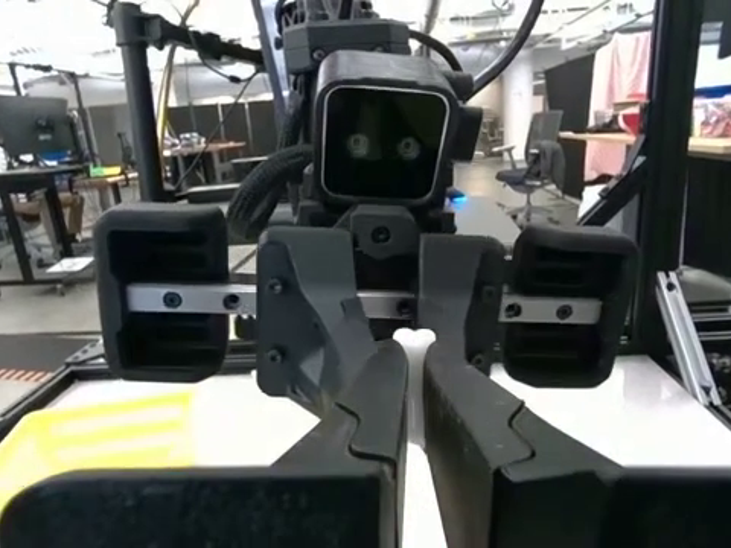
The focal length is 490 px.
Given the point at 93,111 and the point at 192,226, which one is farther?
the point at 93,111

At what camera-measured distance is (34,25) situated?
15.099ft

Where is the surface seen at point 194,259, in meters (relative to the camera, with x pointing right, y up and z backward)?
(-0.059, 0.005, -0.171)

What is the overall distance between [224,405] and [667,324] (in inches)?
19.67

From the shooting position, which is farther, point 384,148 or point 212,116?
point 212,116

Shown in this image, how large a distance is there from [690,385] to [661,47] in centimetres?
34.7

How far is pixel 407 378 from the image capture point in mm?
89

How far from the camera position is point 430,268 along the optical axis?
157 mm

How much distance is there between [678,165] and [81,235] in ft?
15.78

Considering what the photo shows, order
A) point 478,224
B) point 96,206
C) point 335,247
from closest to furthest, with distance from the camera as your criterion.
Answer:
point 335,247 < point 478,224 < point 96,206

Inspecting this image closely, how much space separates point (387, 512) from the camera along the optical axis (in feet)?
0.12

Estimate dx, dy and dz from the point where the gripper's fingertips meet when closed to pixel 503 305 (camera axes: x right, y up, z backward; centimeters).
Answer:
(3.9, 0.9, -7.0)

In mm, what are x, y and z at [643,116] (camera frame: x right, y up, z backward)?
(296, 168, -520)

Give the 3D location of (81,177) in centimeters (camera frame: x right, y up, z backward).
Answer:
(-227.2, 77.4, -394.3)

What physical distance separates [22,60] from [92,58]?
59.0 cm

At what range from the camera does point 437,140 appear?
0.18 metres

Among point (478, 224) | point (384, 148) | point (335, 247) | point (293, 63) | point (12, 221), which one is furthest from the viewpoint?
point (12, 221)

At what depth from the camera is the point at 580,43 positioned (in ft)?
14.31

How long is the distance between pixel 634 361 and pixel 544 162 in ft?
12.90

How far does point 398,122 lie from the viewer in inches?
6.77

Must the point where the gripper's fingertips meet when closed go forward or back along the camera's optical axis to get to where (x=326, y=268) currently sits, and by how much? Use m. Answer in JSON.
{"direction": "forward", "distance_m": 0.042}

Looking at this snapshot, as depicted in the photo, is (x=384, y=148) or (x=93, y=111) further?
(x=93, y=111)

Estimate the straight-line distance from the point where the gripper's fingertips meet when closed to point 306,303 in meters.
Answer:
0.05

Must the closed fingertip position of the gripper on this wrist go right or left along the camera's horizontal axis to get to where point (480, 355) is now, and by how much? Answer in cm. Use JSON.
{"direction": "right", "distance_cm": 2.7}

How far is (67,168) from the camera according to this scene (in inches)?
142.74

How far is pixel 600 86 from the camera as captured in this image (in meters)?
3.53

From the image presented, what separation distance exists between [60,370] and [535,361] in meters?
0.64
